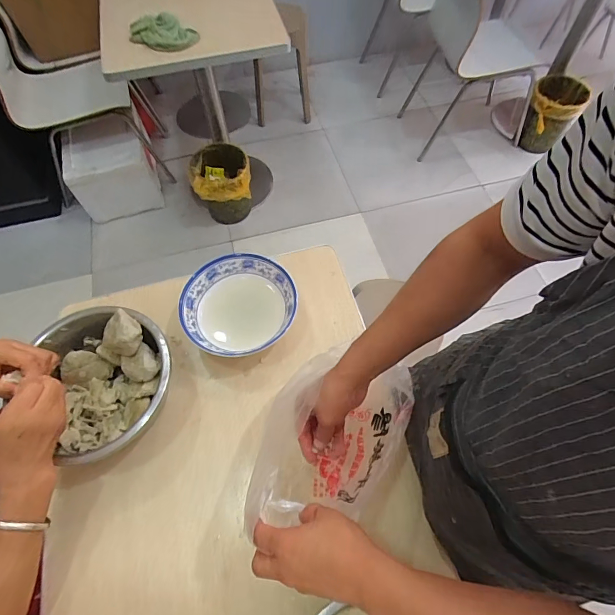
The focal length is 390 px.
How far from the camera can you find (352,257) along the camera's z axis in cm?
183.5

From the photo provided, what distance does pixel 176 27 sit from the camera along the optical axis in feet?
3.69

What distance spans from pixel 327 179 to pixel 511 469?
1793 millimetres

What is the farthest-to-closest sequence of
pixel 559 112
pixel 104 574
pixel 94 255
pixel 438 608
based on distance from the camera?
pixel 559 112
pixel 94 255
pixel 104 574
pixel 438 608

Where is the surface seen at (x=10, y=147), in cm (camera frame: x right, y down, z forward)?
(-115.9, -62.5, 153.3)

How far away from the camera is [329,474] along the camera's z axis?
0.59 m

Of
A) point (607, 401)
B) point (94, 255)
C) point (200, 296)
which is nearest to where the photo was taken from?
point (607, 401)

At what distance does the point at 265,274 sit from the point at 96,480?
42.3cm

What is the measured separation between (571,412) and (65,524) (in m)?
0.67

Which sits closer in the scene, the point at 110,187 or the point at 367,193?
the point at 110,187

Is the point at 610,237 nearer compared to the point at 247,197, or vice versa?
the point at 610,237

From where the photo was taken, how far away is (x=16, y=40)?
60.60 inches

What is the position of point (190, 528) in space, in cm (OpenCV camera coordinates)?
(-17.0, 32.2, 57.3)

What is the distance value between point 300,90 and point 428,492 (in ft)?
7.34

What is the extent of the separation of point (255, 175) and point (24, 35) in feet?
3.37

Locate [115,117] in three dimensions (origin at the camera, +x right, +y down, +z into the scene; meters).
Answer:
(-0.761, -0.752, 1.559)

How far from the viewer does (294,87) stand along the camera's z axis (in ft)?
7.07

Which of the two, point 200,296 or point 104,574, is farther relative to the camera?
point 200,296

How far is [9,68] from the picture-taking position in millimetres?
1539

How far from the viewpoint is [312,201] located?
1.91 meters

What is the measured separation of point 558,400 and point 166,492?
0.55 meters

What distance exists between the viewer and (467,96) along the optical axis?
2.02m

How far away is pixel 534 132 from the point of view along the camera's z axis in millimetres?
1867
